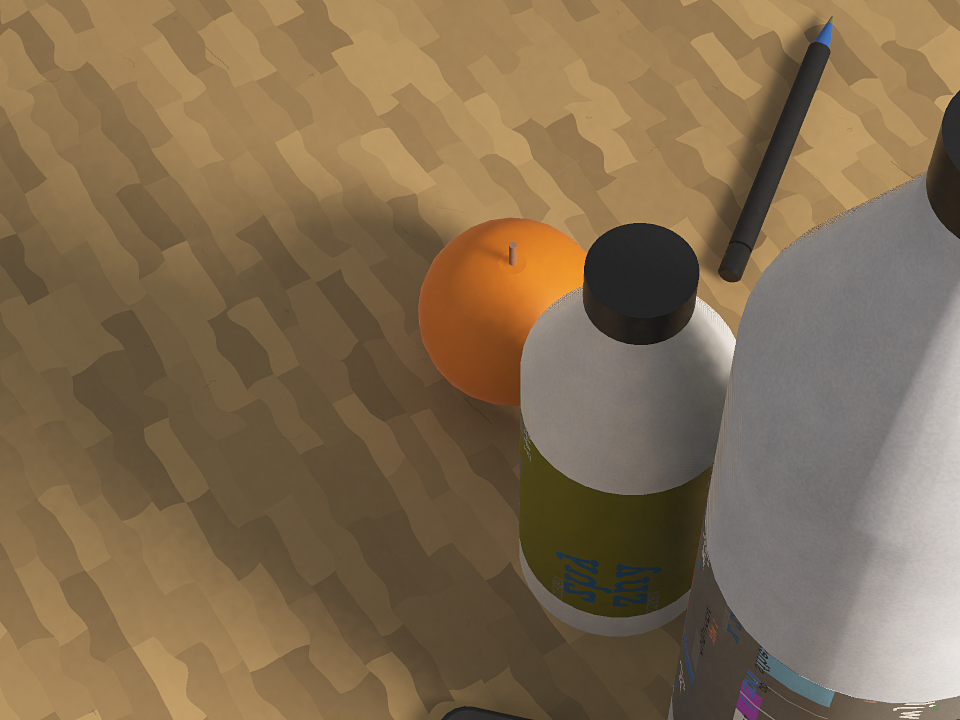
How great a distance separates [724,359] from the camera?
0.55 metres

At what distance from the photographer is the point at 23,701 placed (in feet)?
2.07

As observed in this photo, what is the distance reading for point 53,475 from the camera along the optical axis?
0.67 m

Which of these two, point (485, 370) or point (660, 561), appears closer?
point (660, 561)

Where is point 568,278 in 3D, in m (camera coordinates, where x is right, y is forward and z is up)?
(0.029, 0.647, 0.027)

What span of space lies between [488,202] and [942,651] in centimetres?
33.3

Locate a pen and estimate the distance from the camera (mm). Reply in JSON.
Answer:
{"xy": [776, 157], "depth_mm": 728}

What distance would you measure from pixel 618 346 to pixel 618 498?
5.4 cm

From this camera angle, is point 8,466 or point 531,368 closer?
point 531,368

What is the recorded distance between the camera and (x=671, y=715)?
23.18 inches

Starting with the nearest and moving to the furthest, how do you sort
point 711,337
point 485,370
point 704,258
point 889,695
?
point 889,695
point 711,337
point 485,370
point 704,258

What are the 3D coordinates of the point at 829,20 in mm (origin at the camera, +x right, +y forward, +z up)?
(135, 767, 131)

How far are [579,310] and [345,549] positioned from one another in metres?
0.16

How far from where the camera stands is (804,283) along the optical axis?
1.327 ft

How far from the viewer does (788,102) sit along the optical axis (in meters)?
0.74

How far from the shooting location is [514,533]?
65.9cm

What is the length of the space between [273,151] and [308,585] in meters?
0.18

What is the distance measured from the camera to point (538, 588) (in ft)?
2.09
